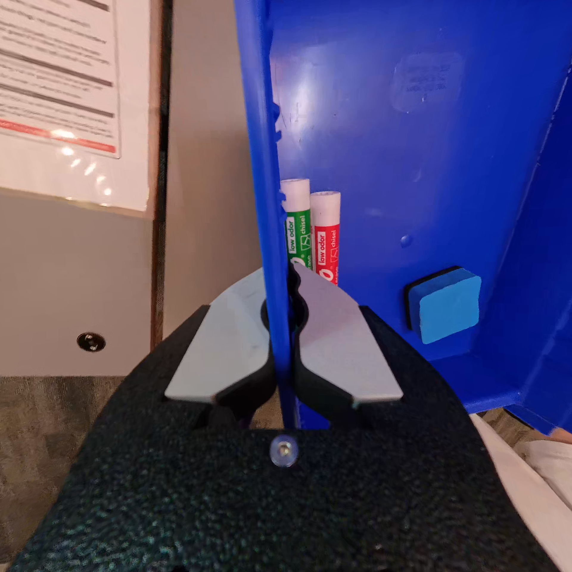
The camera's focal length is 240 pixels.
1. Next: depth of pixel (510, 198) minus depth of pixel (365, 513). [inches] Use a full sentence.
Along the optical axis, pixel (510, 198) is offset behind pixel (365, 513) by 5.3 inches.
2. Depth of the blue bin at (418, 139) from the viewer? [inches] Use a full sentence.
The z-distance from the camera to the blue bin at (418, 139) is 6.0 inches.
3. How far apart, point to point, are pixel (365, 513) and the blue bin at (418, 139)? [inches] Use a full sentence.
The vector from pixel (365, 513) to the blue bin at (418, 139) has a length of 7.3 inches.
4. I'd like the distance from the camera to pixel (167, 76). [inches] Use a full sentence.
Measured from the camera, pixel (167, 76) is 10.0 inches away.
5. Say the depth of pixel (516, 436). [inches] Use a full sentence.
Pixel (516, 436) appears at a camera distance of 109.8 inches.
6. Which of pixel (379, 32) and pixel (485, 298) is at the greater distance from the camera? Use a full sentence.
Of pixel (379, 32) and pixel (485, 298), the one sitting further away is pixel (485, 298).
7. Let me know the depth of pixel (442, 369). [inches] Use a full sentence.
The camera sees pixel (442, 369) at a depth of 8.7 inches.
